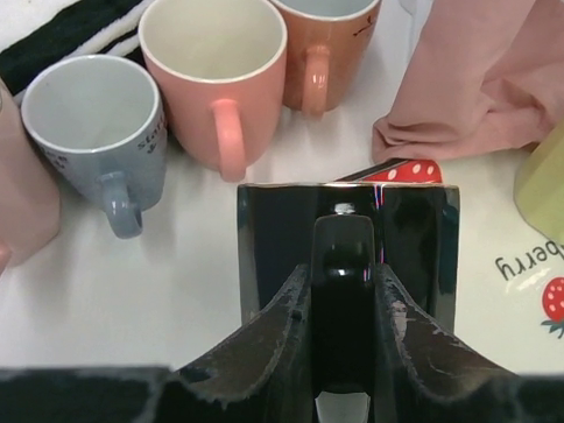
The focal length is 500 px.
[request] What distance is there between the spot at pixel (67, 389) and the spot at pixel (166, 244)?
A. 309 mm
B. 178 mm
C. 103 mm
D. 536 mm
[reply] A. 309 mm
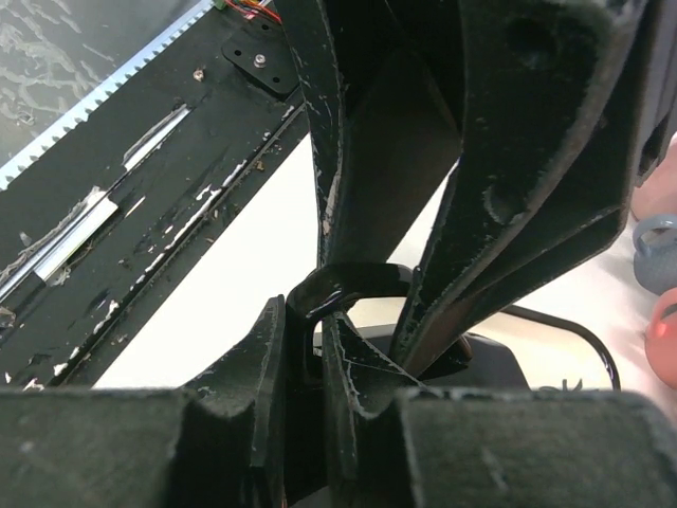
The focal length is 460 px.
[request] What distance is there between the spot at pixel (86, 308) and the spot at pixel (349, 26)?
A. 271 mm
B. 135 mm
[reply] A. 271 mm
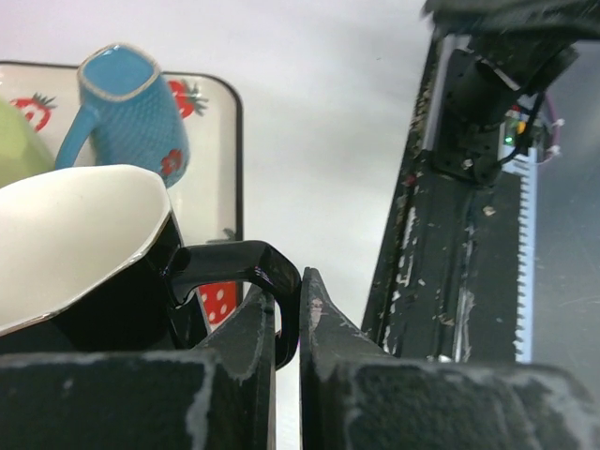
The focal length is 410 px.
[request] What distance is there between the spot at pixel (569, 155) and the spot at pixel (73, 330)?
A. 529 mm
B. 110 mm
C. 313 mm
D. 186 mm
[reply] A. 529 mm
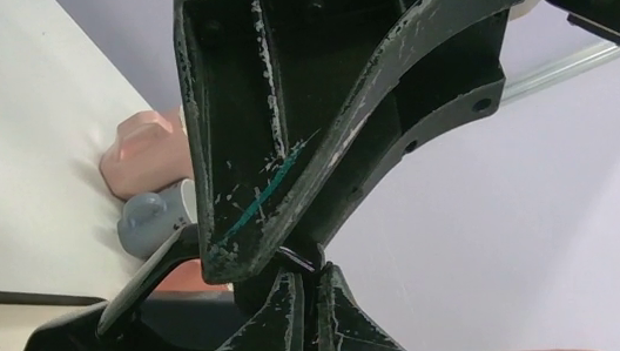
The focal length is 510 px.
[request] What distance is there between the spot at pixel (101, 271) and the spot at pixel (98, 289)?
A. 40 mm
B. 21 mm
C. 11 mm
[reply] B. 21 mm
